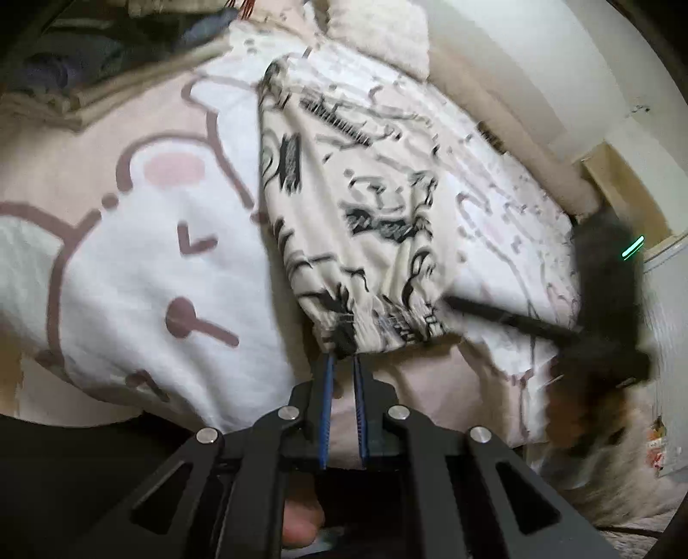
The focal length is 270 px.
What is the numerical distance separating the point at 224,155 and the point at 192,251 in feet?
0.302

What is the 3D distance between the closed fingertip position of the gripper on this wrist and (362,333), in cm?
2.4

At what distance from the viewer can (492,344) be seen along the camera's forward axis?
0.812 ft

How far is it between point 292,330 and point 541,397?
354 mm

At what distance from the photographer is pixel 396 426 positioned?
74 mm

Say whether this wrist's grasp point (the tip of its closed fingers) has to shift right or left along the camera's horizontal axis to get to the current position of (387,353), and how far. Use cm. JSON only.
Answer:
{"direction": "right", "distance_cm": 3.2}

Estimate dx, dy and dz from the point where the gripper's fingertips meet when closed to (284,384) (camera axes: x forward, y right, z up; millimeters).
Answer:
(8, -31, -15)

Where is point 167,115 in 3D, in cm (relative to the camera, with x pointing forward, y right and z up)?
(15.5, -15.4, 15.8)

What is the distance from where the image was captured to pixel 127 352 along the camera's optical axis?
0.100 metres

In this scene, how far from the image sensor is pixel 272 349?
14.2cm

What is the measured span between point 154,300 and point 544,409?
1.479 ft

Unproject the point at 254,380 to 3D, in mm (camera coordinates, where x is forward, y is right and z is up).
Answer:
(131, -46, -46)

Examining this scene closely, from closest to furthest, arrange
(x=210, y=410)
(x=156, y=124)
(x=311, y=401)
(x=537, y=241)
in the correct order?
1. (x=311, y=401)
2. (x=210, y=410)
3. (x=156, y=124)
4. (x=537, y=241)

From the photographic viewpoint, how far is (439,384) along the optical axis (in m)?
0.193

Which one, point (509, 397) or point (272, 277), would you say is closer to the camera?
point (272, 277)

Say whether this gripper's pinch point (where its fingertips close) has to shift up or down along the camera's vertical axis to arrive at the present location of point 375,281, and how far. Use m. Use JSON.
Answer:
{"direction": "up", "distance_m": 0.044}

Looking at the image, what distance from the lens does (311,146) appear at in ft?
0.724

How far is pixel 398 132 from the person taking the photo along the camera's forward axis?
1.132 feet

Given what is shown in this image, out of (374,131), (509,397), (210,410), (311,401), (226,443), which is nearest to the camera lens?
(226,443)

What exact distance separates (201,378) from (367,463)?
0.310ft

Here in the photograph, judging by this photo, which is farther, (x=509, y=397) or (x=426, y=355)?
(x=509, y=397)

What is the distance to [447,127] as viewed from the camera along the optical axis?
53.1 cm

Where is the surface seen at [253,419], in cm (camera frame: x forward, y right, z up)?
(12.3, -4.6, -6.6)

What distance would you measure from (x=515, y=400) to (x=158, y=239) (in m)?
0.363

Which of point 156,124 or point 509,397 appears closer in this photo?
point 156,124

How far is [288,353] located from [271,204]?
10.0cm

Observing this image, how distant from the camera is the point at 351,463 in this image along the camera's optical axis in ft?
0.476
